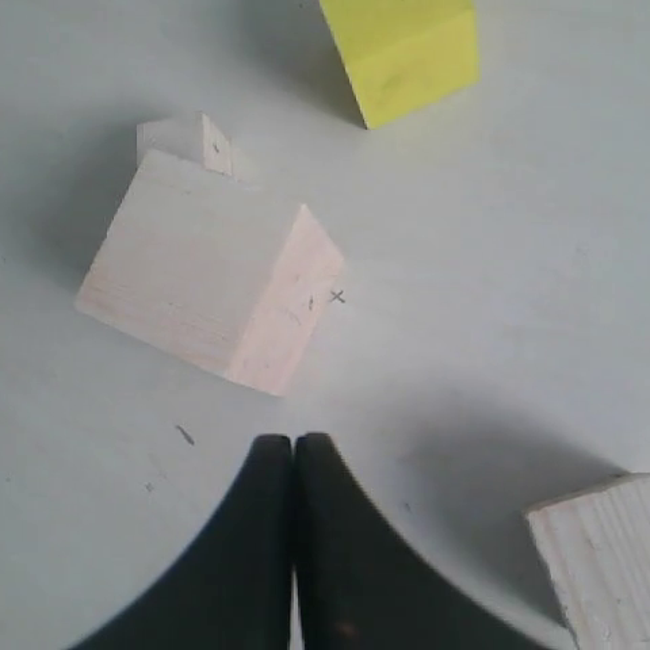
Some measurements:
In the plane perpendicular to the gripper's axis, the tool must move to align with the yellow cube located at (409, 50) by 5.7 cm to the right and 7.3 cm up.
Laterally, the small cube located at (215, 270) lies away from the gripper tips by 2.8 cm to the left.
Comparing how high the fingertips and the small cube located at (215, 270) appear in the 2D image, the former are lower.
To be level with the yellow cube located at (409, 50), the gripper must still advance 22.1 cm.
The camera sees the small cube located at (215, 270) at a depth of 27.3 cm.
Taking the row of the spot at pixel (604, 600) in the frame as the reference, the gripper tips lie above it.
